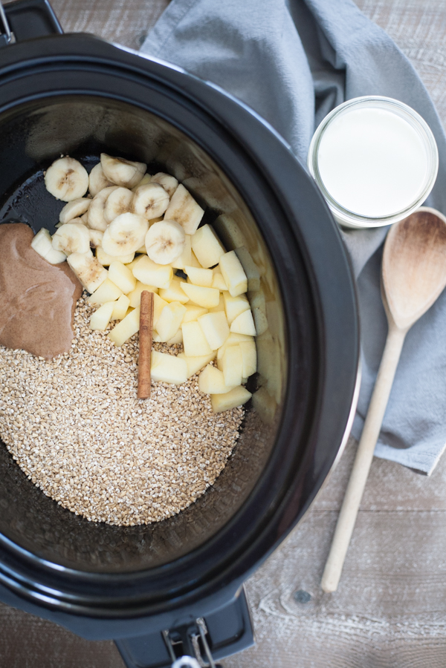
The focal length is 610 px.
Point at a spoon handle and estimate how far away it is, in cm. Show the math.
Location: (363, 459)
Edge pixels: (327, 590), (398, 329)
Apparent size = √((398 - 327)² + (590 - 329)²) = 270 px
Physical size ≈ 19.8 cm
Distance = focal length · physical size / apparent size = 610 · 19.8 / 270 = 44.7 cm
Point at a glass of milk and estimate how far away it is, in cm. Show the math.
Location: (373, 161)
Edge pixels: (369, 226), (377, 97)
Apparent size = √((377 - 369)² + (226 - 97)²) = 129 px
Physical size ≈ 8.9 cm
Distance = focal length · physical size / apparent size = 610 · 8.9 / 129 = 42.1 cm
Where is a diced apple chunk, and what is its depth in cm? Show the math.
Location: (233, 274)
Edge pixels: (227, 253), (240, 294)
Apparent size = √((240 - 227)² + (294 - 253)²) = 43 px
Physical size ≈ 2.9 cm
Distance = focal length · physical size / apparent size = 610 · 2.9 / 43 = 41.1 cm
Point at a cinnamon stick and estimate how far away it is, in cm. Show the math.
Location: (145, 344)
Edge pixels: (143, 398), (147, 290)
Apparent size = √((147 - 143)² + (398 - 290)²) = 108 px
Physical size ≈ 7.5 cm
Distance = focal length · physical size / apparent size = 610 · 7.5 / 108 = 42.4 cm
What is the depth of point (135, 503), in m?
0.43
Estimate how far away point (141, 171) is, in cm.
42.8
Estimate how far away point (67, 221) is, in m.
0.43
